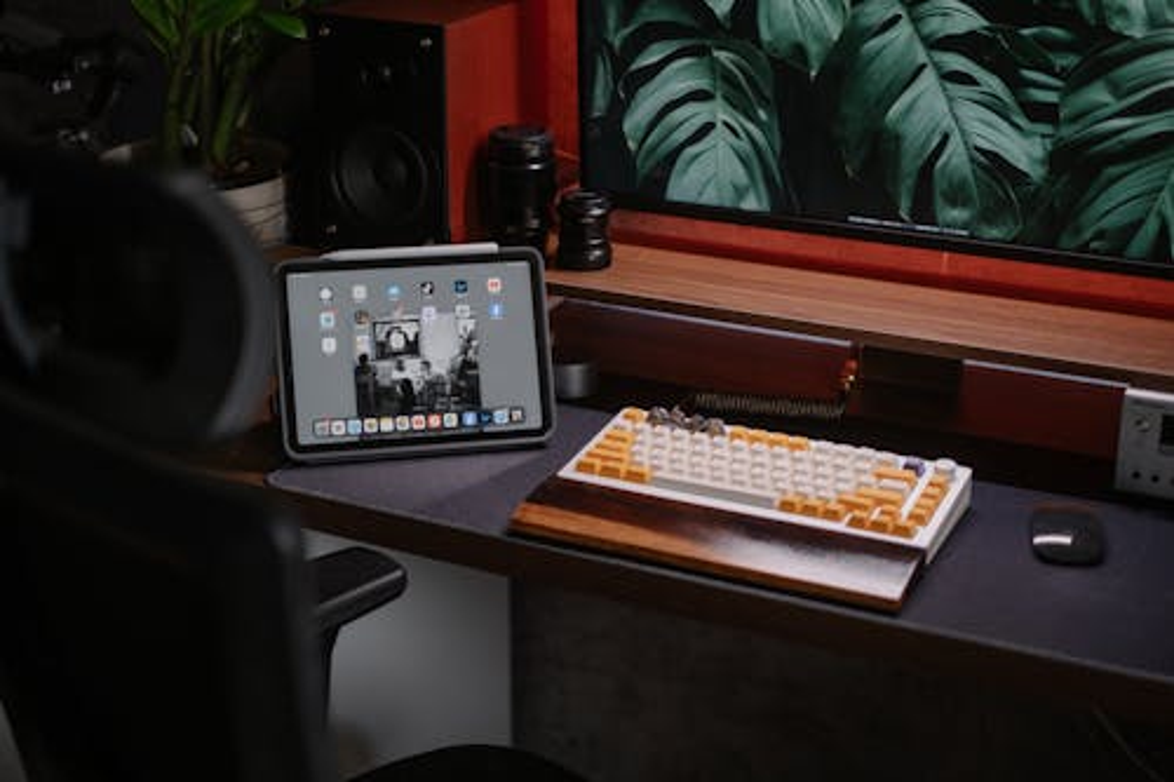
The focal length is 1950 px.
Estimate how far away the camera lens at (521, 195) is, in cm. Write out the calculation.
Edges: (520, 123), (520, 245)
Real size: about 14.3 cm
Size in pixels = 245 - 123 = 122 px
Depth = focal length * real size / size in pixels = 1950 * 14.3 / 122 = 228.6 cm
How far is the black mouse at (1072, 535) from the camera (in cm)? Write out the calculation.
Edges: (1029, 536), (1106, 536)
Real size: about 7.5 cm
Size in pixels = 1106 - 1029 = 77 px
Depth = focal length * real size / size in pixels = 1950 * 7.5 / 77 = 189.9 cm
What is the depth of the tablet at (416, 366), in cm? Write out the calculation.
Edges: (278, 356), (552, 357)
Real size: about 29.2 cm
Size in pixels = sqrt((552 - 278)^2 + (357 - 356)^2) = 274 px
Depth = focal length * real size / size in pixels = 1950 * 29.2 / 274 = 207.8 cm
